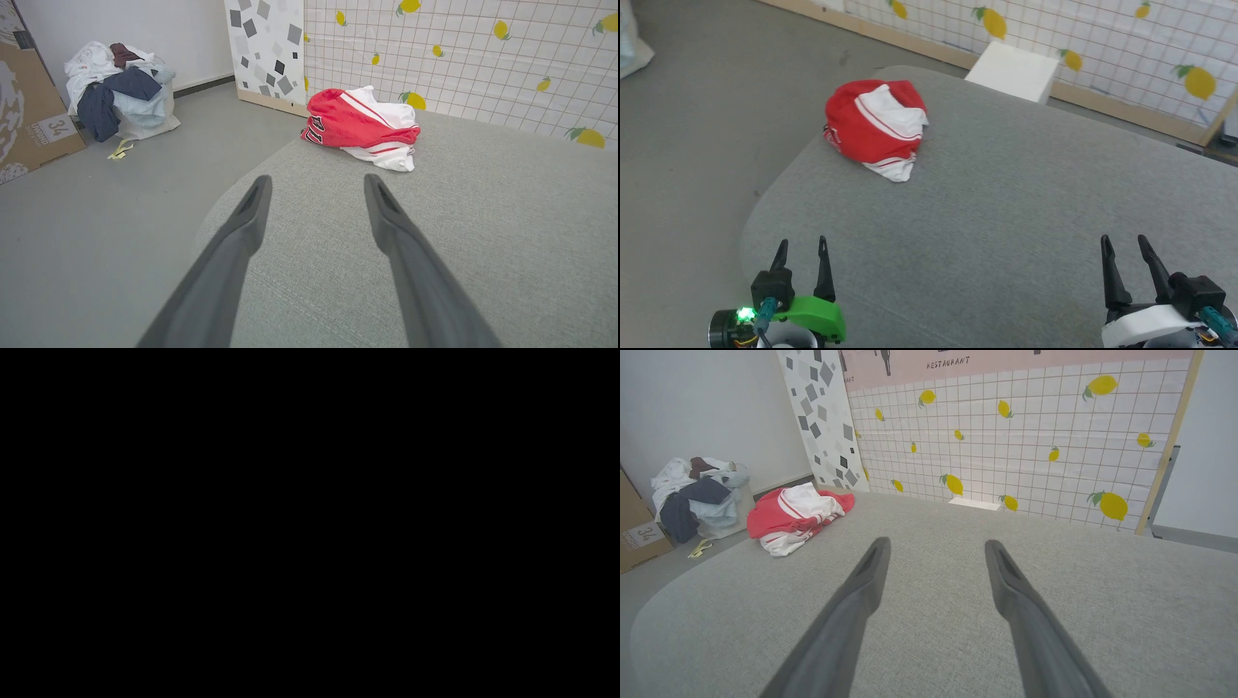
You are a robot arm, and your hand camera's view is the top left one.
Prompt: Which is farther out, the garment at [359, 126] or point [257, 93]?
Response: Looks like point [257, 93].

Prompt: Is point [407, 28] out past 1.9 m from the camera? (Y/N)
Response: N

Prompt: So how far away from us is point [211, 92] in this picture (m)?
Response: I'd say 1.769 m.

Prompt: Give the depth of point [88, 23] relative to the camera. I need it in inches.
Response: Depth: 43.7 in.

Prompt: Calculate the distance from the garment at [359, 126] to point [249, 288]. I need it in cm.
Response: That's roughly 25.8 cm.

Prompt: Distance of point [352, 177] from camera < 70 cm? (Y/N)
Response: Y

